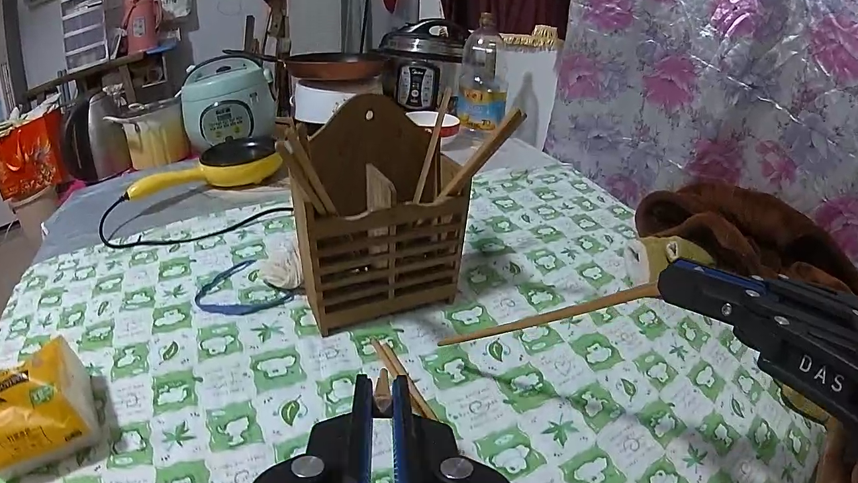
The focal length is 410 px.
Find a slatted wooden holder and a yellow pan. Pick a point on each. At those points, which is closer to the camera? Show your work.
Slatted wooden holder: pixel (374, 263), depth ~ 35.5 cm
Yellow pan: pixel (234, 161), depth ~ 62.6 cm
Compare the depths: 35.5 < 62.6
Closer: slatted wooden holder
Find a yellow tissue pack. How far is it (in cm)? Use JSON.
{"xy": [47, 395], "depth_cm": 21.8}
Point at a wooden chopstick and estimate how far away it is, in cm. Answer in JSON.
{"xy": [388, 359], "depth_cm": 34.8}
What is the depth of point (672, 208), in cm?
49.9
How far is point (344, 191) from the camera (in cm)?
35.8
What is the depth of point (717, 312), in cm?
12.8
